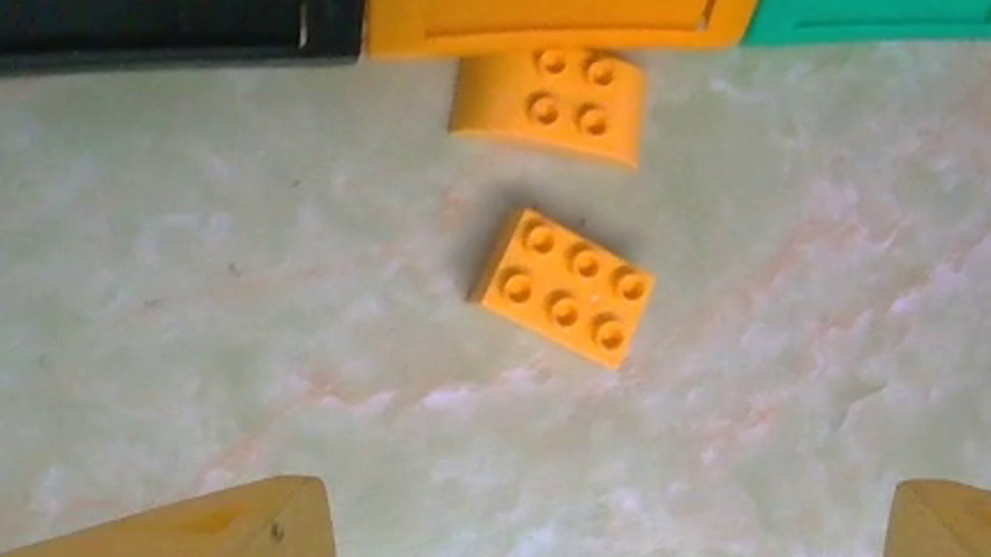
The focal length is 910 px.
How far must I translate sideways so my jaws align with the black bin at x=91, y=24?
12.7 cm left, roughly.

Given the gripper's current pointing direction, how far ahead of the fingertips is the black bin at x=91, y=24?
Estimated 13.9 cm.

